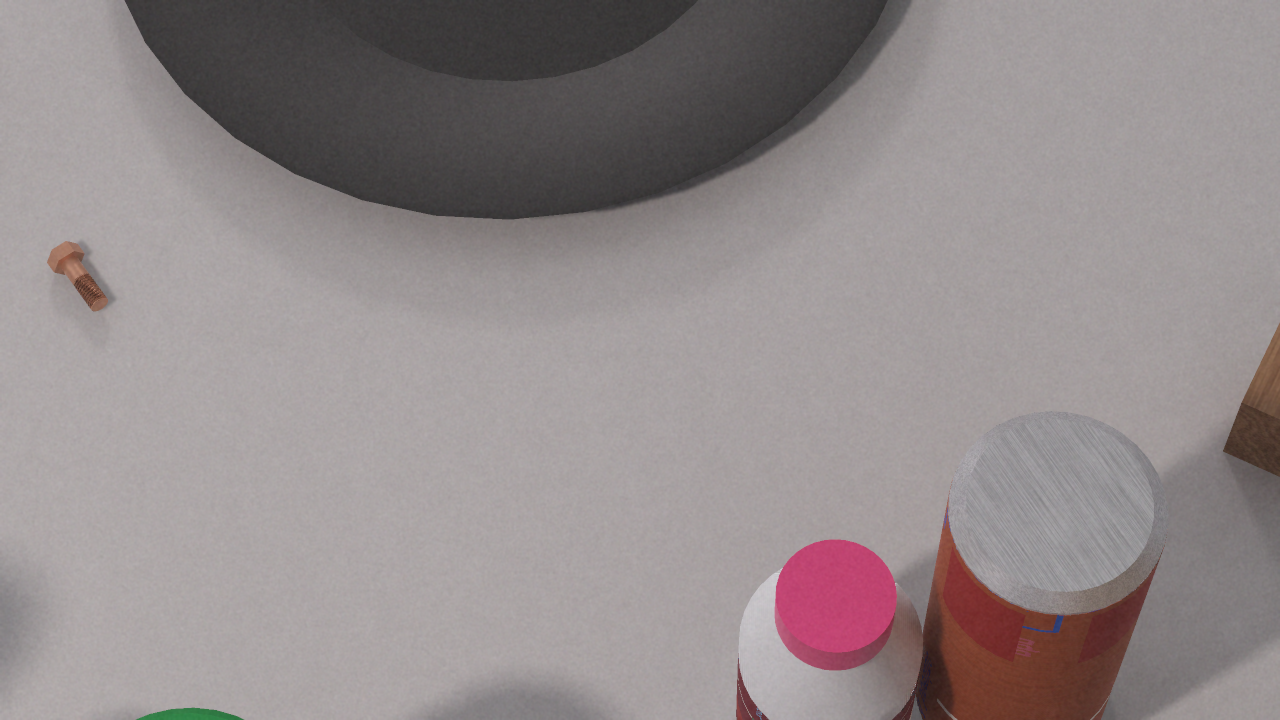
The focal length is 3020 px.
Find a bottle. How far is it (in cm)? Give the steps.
Pixel: (829, 640)
Opposite edges: (740, 629), (921, 629)
Size in pixels = 921 - 740 = 181 px
True size: about 4.6 cm
Depth = focal length * true size / size in pixels = 3020 * 4.6 / 181 = 76.8 cm
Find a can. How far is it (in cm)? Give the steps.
Pixel: (1040, 571)
Opposite edges: (937, 554), (1146, 594)
Size in pixels = sqrt((1146 - 937)^2 + (594 - 554)^2) = 213 px
True size: about 5.2 cm
Depth = focal length * true size / size in pixels = 3020 * 5.2 / 213 = 73.7 cm
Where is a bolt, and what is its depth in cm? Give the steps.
Pixel: (77, 273)
Opposite edges: (57, 246), (102, 307)
Size in pixels = sqrt((102 - 57)^2 + (307 - 246)^2) = 76 px
True size: about 2.4 cm
Depth = focal length * true size / size in pixels = 3020 * 2.4 / 76 = 95.4 cm
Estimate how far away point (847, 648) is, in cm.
74.1
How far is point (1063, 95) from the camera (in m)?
0.929
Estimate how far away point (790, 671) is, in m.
0.758
